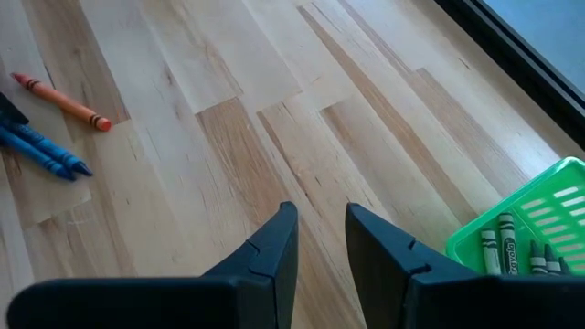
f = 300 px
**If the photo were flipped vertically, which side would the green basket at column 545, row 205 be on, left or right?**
right

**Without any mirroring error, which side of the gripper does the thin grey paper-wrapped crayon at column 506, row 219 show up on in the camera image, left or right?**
right

